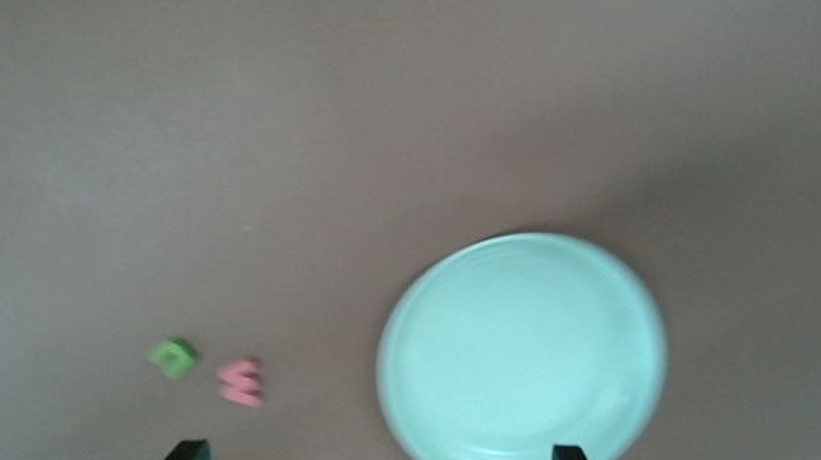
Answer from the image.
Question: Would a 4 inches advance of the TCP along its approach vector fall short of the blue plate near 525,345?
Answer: Yes.

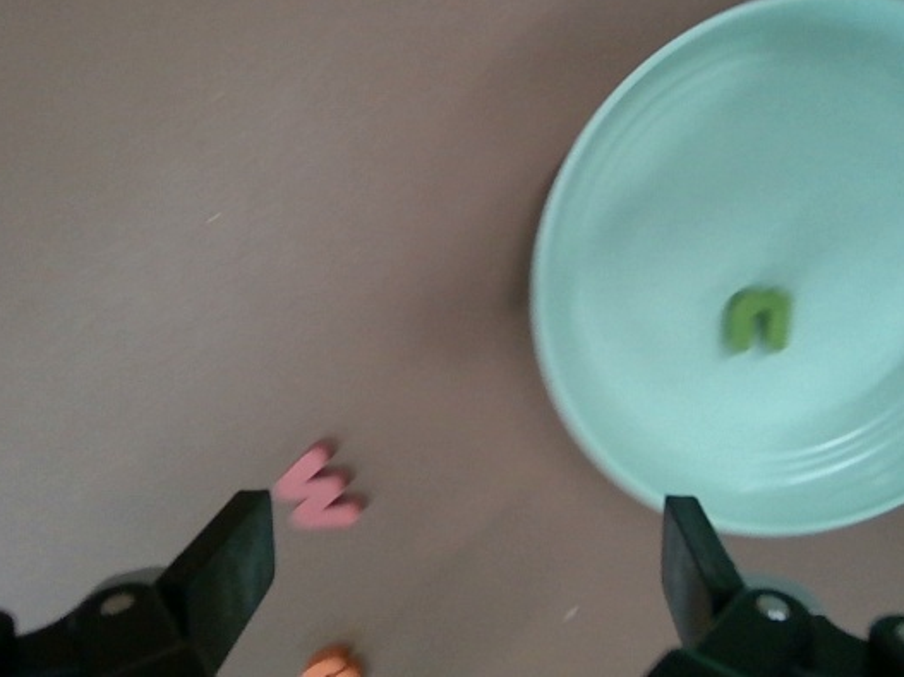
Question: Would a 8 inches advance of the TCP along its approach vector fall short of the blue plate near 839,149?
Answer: No.

